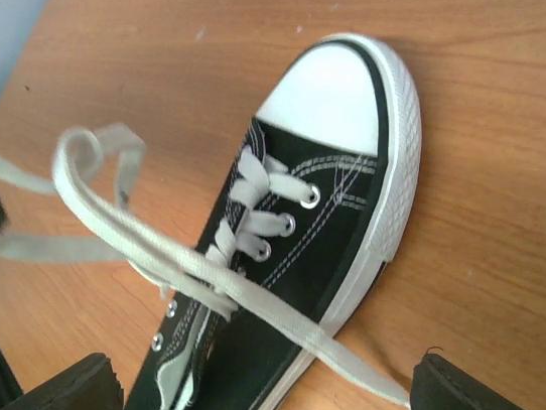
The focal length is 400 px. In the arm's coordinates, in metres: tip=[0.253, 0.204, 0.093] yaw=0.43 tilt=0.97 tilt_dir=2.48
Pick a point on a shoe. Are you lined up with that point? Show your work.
Shoe: pixel (301, 235)
Spot straight below the gripper: (376, 381)
Error right in the image: about -0.018 m
Error up in the image: about 0.058 m
Image right, in the arm's axes = (cos(yaw), sin(yaw)) = (cos(0.43), sin(0.43)) = (0.909, 0.417)
Image up, in the arm's axes = (-sin(yaw), cos(yaw)) = (-0.417, 0.909)
Move = error right * image right + error up * image up = -0.018 * (0.909, 0.417) + 0.058 * (-0.417, 0.909) = (-0.041, 0.045) m
New position = tip + move = (0.253, 0.204) + (-0.041, 0.045) = (0.212, 0.249) m
Length of the move = sqrt((-0.041)^2 + 0.045^2) = 0.061 m
Lined up (within 0.02 m)? 0.061 >= 0.02, so no
